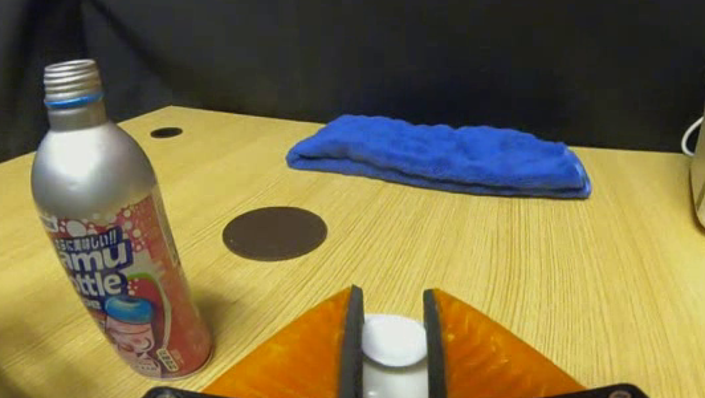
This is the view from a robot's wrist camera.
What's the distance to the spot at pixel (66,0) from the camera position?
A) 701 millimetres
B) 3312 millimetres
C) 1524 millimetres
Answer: A
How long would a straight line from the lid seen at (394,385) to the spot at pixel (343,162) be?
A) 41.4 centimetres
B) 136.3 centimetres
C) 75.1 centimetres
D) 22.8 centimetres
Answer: A
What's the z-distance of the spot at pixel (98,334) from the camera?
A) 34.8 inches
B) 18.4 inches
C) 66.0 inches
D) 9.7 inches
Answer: D
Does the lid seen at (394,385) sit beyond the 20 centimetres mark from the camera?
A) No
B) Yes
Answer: A
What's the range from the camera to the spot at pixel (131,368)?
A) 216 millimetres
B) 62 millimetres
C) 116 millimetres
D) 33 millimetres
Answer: A
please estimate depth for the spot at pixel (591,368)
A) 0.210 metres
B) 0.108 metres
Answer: A
